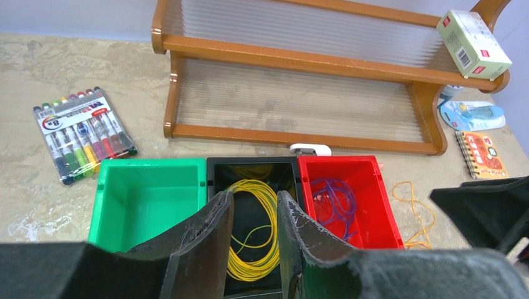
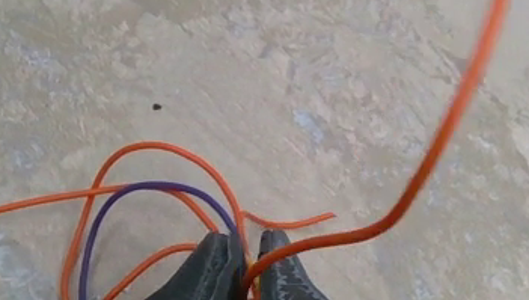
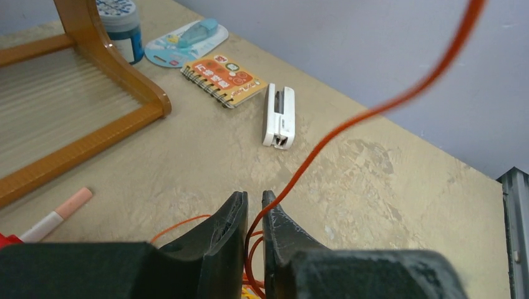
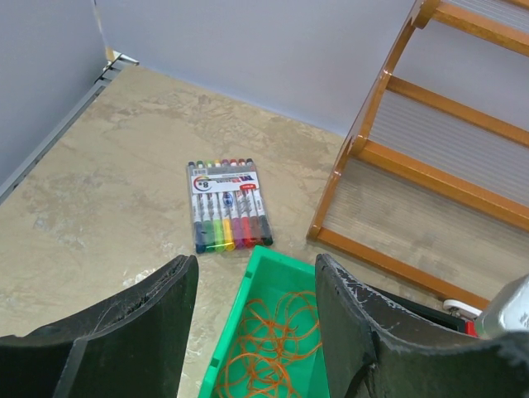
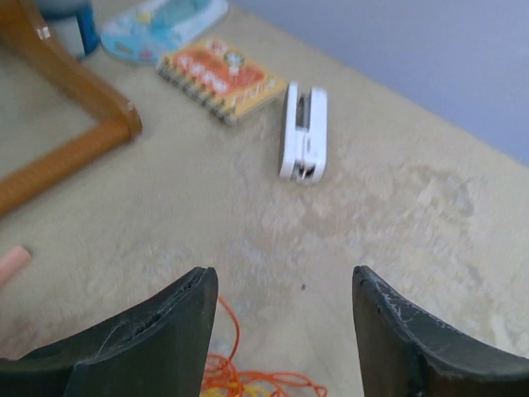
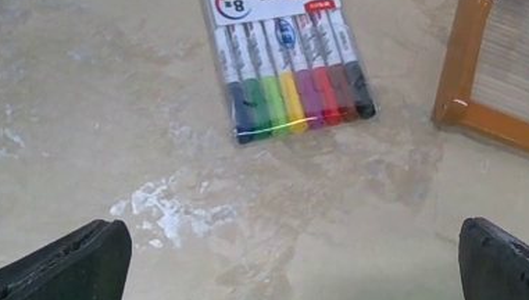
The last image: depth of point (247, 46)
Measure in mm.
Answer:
Roughly 415 millimetres.
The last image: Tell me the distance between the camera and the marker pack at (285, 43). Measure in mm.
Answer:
I'd estimate 418 millimetres.
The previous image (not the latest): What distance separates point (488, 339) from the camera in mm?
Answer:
I'd say 293 millimetres.
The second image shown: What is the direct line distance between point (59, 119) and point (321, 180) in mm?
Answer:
Looks like 89 millimetres.
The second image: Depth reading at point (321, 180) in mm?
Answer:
Its depth is about 226 millimetres.
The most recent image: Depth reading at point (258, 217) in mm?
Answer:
Point (258, 217) sits about 395 millimetres away.
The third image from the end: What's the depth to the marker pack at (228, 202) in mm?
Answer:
Depth: 485 millimetres.
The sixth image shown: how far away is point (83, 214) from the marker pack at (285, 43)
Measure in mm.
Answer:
Roughly 173 millimetres.
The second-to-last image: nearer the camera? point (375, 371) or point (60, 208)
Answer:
Looks like point (375, 371).
